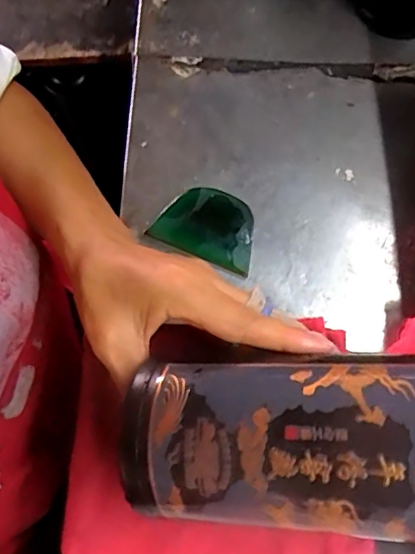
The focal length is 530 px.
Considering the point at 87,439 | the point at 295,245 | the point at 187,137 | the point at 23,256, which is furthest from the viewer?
the point at 187,137

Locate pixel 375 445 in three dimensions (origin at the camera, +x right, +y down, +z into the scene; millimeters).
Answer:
(66, 66, 206)

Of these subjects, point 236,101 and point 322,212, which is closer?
point 322,212

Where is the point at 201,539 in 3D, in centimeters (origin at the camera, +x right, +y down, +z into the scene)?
(-0.3, 14.1, 28.4)

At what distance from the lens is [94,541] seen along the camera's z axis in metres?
0.29

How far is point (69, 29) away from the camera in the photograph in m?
0.62

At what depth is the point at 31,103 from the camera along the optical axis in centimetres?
38.7

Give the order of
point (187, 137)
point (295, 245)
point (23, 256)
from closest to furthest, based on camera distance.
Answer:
point (23, 256)
point (295, 245)
point (187, 137)

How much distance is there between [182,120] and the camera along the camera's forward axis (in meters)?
0.45

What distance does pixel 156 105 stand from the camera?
0.45m

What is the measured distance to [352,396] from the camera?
0.22 meters

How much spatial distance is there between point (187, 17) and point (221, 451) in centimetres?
42.4

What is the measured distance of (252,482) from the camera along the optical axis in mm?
220

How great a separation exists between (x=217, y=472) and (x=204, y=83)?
0.35m

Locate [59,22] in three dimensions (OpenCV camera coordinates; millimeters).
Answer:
(-174, -299, 623)

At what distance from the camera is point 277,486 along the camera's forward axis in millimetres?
217

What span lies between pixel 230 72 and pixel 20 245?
0.25 metres

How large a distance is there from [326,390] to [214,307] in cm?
6.7

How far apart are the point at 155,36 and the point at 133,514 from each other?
0.40 meters

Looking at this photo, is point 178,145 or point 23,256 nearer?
point 23,256

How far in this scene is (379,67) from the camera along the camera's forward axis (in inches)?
18.09

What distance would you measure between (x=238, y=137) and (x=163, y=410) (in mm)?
273
